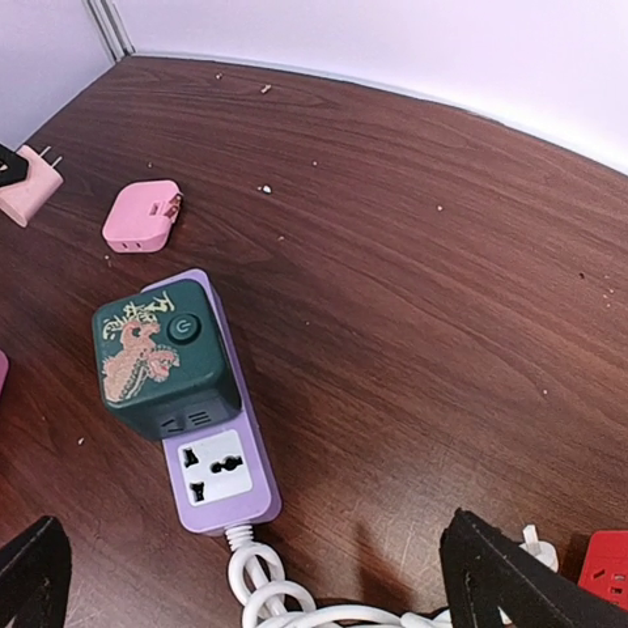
If this photo were rotated 90 degrees counterclockwise, would the dark green plug end up nearer the top or bottom? Format: JSON -> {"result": "bottom"}
Plotting raw top-origin pixel (x, y) centers on a standard y-up chart, which point sits nearer the chart's top, the purple USB socket block seen at 257,500 or the dark green plug? Format: JSON -> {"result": "the purple USB socket block"}
Which half of the photo would a careless crop have to discard to lose the dark green plug, right or left? Format: JSON -> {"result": "left"}
